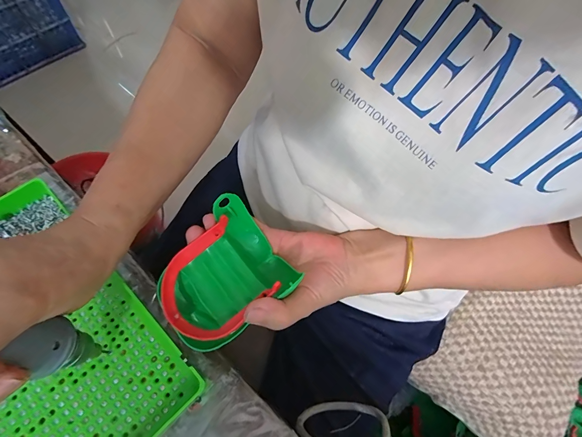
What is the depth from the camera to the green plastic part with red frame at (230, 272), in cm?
23.8
